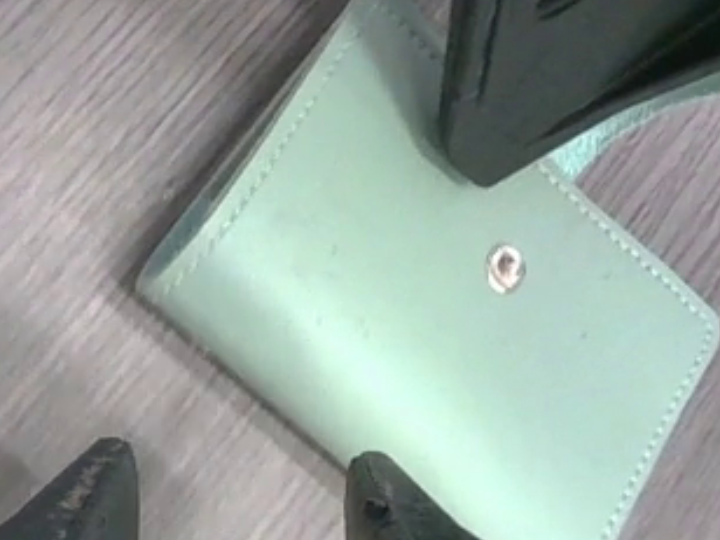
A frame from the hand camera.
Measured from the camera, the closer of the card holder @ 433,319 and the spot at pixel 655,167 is the card holder @ 433,319.
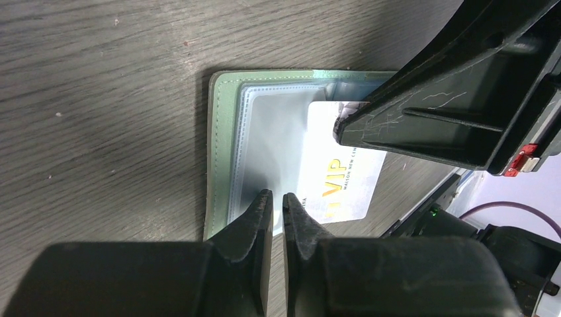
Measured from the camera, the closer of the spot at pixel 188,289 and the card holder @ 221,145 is the spot at pixel 188,289.
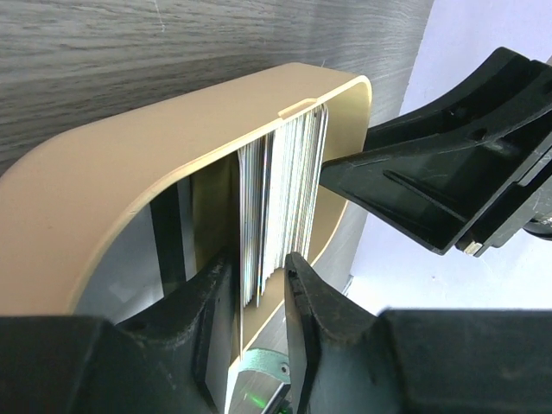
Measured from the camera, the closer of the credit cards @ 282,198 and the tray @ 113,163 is the tray.
